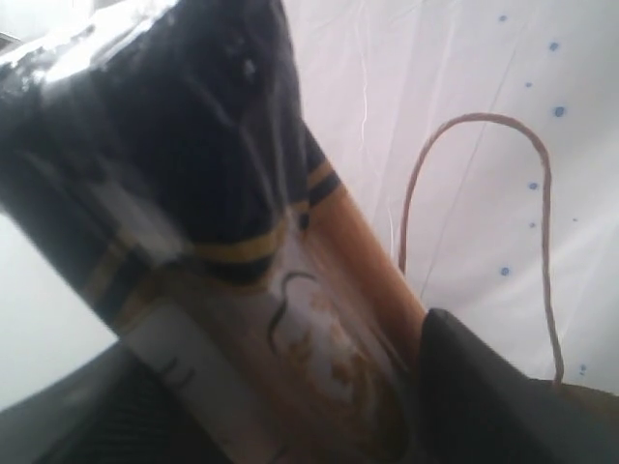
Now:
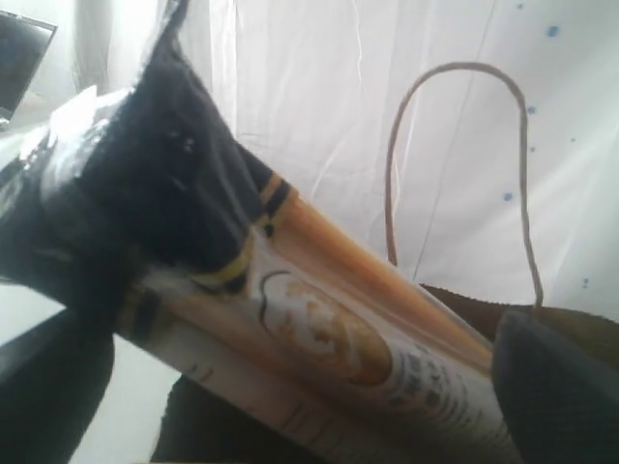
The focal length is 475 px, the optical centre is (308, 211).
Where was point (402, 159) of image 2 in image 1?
[399, 222]
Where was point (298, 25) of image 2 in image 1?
[306, 81]
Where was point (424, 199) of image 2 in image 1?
[417, 265]
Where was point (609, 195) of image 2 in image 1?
[610, 280]
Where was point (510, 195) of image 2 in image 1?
[507, 270]
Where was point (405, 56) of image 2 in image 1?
[410, 121]
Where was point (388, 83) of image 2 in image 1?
[390, 145]
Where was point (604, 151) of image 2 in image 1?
[605, 234]
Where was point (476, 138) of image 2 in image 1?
[476, 209]
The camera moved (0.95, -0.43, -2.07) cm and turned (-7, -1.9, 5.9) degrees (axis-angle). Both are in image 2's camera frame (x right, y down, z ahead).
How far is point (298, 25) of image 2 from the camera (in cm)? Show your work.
Match in image 1: (306, 81)
Lens distortion: small
Corrected for the turn = (306, 81) rotated by (7, 1.9, -5.9) degrees = (305, 16)
Parallax in y = 16 - 25 = -9 px, too small to triangulate
Estimated depth ≈ 64.5 cm
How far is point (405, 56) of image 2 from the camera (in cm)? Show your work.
Match in image 1: (410, 121)
Lens distortion: small
Corrected for the turn = (410, 121) rotated by (7, 1.9, -5.9) degrees = (417, 47)
Parallax in x = 417 - 405 = 12 px
Pixels from centre = 417 - 308 = 109 px
Depth = (focal length * move right - pixels from centre * move ahead) / parallax = (475 * 0.95 - 109 * (-2.07)) / 12 = (451.25 - (-225.63)) / 12 = 676.88 / 12 = 56.4 cm
